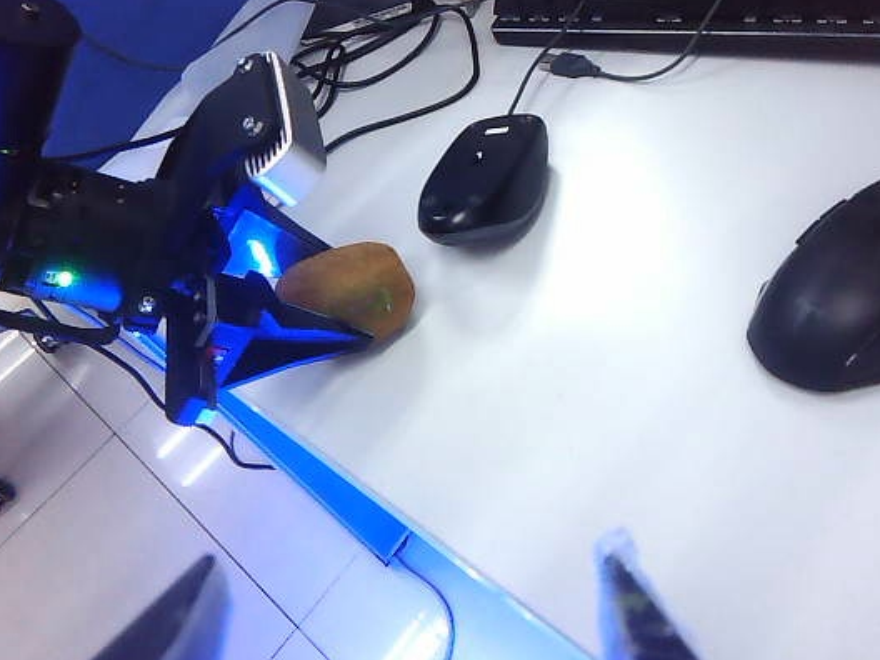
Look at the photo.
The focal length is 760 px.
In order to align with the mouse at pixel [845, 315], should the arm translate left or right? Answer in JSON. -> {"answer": "right"}
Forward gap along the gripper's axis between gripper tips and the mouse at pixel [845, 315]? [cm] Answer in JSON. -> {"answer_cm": 19.0}
